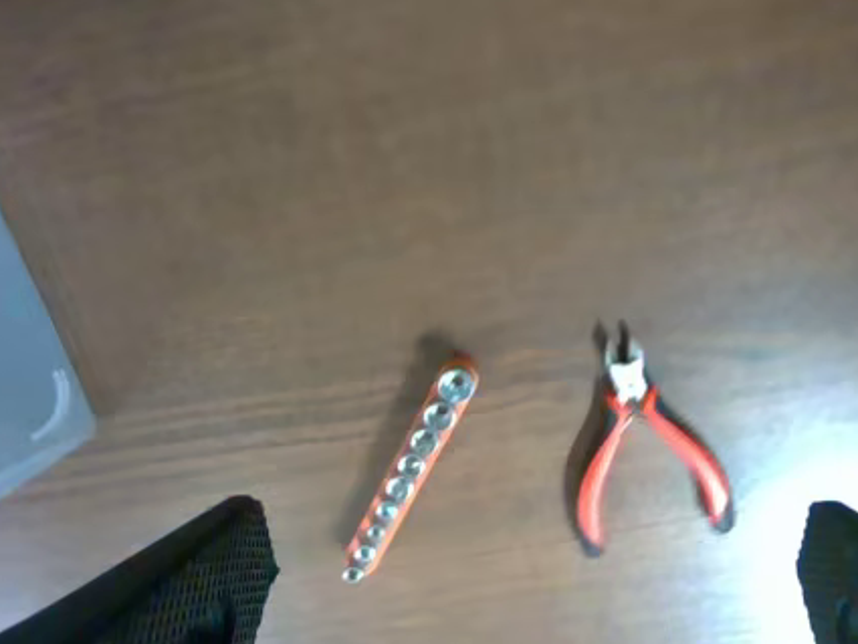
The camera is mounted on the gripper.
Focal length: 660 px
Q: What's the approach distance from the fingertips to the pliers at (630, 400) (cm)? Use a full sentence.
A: To be level with the pliers at (630, 400), the gripper must still advance 18.7 centimeters.
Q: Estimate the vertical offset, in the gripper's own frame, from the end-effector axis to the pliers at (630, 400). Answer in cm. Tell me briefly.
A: It's 10.3 centimeters down in the gripper's frame.
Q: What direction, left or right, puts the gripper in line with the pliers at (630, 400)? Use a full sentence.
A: From the hand's current position, the pliers at (630, 400) is to the right.
